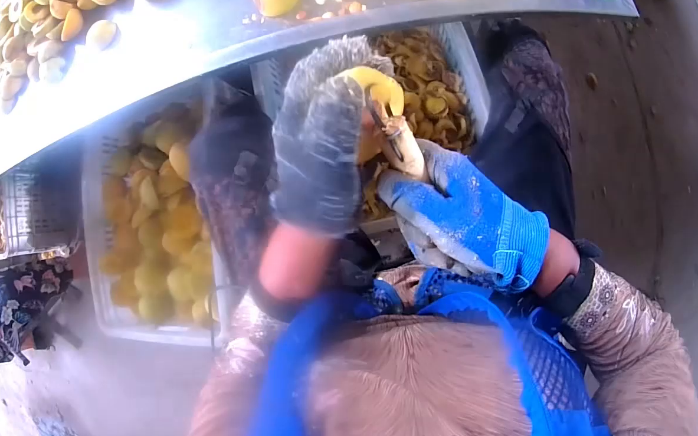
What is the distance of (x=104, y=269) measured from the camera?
67.1cm

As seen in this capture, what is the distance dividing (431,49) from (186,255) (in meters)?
0.59

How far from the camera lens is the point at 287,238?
0.864ft

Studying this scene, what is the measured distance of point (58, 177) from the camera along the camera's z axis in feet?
3.27

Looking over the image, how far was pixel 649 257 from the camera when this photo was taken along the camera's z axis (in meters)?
0.67

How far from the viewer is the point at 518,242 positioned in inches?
8.78

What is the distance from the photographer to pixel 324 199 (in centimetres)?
21.8

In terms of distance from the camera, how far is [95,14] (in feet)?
1.58

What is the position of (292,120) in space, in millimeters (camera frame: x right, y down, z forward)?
(-34, -60, 216)

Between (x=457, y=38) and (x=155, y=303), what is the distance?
0.78 m

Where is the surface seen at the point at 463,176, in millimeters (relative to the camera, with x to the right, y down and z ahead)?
(75, -27, 230)

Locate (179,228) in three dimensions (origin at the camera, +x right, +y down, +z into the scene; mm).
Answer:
(-309, 17, 614)

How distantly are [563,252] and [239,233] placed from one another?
1.049ft

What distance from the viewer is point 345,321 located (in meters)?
0.31

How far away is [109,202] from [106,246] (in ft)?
0.33

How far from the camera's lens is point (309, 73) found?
0.21 metres
